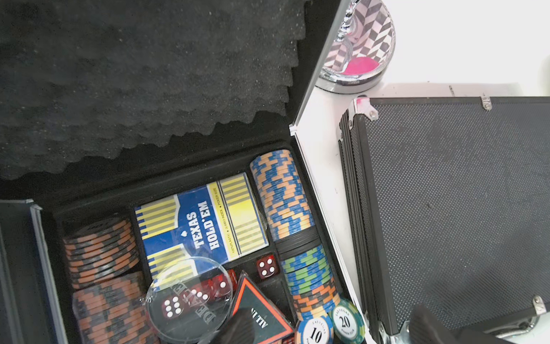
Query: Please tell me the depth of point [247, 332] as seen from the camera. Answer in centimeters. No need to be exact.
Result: about 9cm
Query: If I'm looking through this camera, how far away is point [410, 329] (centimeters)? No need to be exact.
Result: about 9cm
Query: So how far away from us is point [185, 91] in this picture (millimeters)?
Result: about 140mm
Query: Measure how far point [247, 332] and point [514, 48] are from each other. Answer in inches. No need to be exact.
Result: about 20in
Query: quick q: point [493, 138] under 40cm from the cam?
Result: yes
